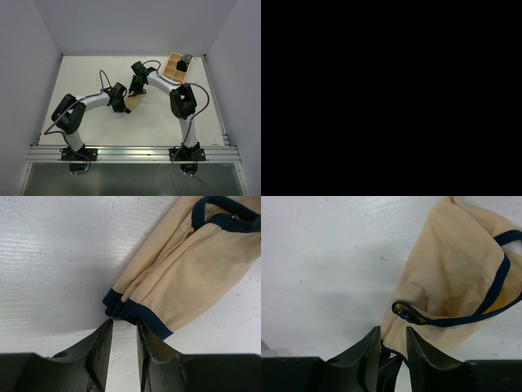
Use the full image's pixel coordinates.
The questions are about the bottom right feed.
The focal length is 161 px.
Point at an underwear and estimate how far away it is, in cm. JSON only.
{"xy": [457, 273], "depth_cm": 14.6}
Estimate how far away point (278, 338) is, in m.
0.453
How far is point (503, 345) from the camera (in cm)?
17.5
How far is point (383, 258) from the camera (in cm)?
17.2
